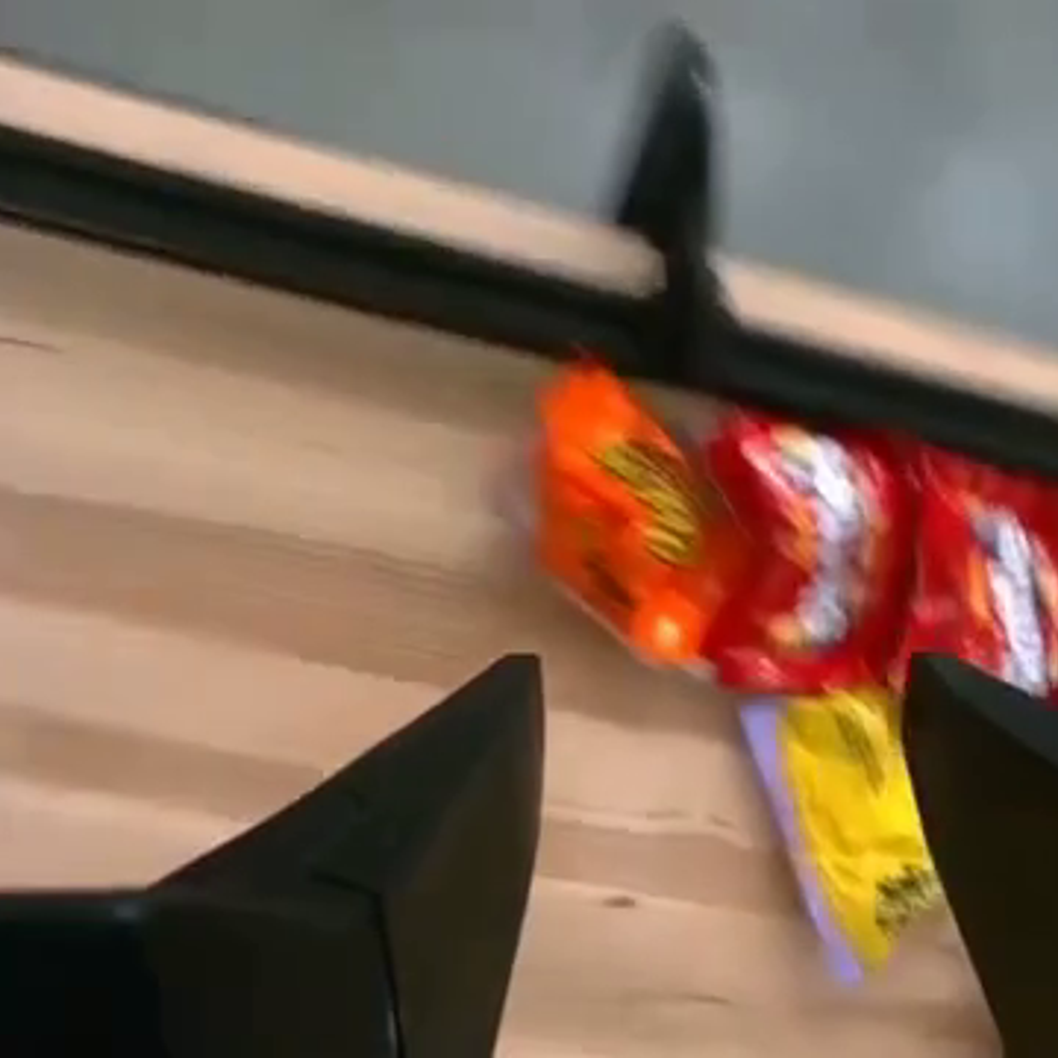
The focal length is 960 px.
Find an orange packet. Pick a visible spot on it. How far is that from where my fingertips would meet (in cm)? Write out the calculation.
Where the fingertips would meet: at (740, 691), depth ≈ 10.9 cm
Orange packet: at (633, 545), depth ≈ 25.0 cm
Forward = object depth - fingertip depth = 25.0 - 10.9 = 14.1 cm
Right of the fingertips ≈ -1.4 cm
Down from the fingertips ≈ -1.4 cm
Distance = sqrt(forward^2 + right^2 + down^2) = sqrt(14.1^2 + (-1.4)^2 + (-1.4)^2) = 14.2 cm
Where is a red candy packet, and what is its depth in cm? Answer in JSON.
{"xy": [1003, 518], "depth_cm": 27.6}
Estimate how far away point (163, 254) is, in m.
0.254
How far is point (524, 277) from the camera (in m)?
0.260
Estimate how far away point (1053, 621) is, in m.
0.272
